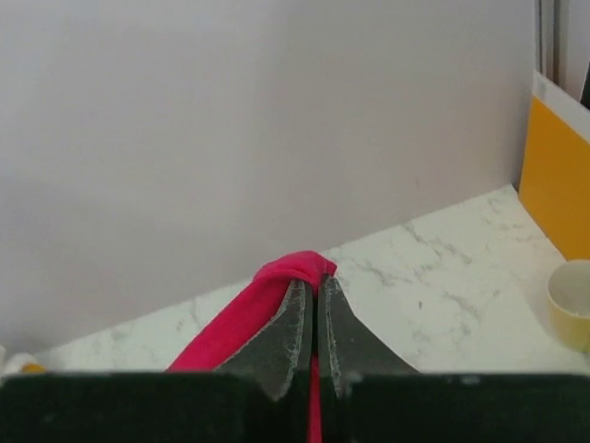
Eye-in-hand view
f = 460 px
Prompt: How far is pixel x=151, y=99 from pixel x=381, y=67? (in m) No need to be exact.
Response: about 0.31 meters

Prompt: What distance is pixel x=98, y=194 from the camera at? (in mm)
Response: about 709 millimeters

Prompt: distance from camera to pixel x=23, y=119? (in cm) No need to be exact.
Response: about 62 centimeters

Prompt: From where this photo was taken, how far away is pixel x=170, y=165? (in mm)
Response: about 690 millimeters

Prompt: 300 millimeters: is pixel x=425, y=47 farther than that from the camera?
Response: yes

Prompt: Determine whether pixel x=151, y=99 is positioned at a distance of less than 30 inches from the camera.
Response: yes

